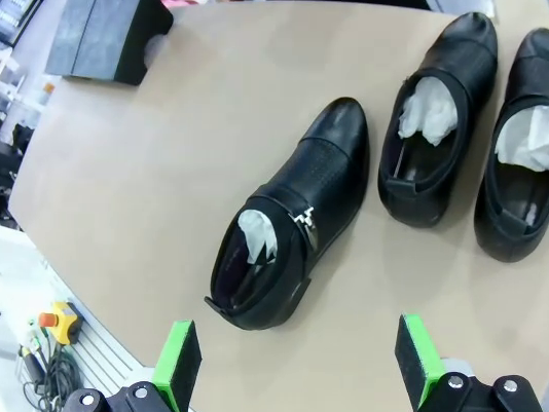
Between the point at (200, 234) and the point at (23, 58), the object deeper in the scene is the point at (23, 58).
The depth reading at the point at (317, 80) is 473 mm.
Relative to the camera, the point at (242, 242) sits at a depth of 353 mm.
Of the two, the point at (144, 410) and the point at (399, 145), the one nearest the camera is the point at (144, 410).
